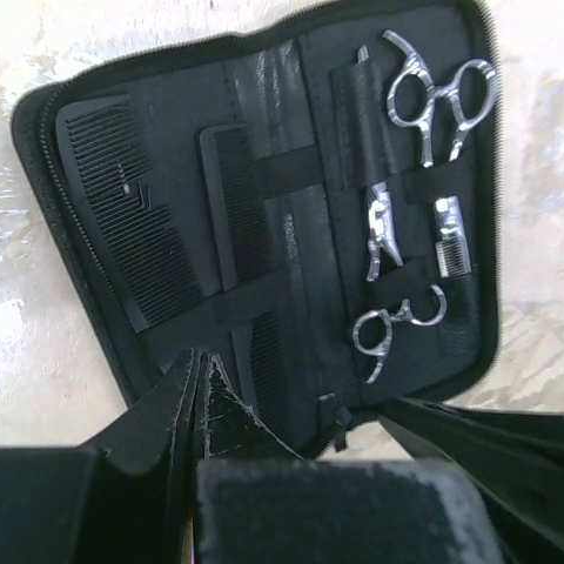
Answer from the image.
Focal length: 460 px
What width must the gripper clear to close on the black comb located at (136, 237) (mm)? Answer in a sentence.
The black comb located at (136, 237) has a width of 29mm.
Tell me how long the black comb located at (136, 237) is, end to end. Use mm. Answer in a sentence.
The length of the black comb located at (136, 237) is about 95mm.
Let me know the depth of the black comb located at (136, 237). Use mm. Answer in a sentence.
Seen from the camera, the black comb located at (136, 237) lies at a depth of 195mm.
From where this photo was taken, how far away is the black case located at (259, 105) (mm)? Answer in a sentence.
The depth at the black case located at (259, 105) is 195mm.
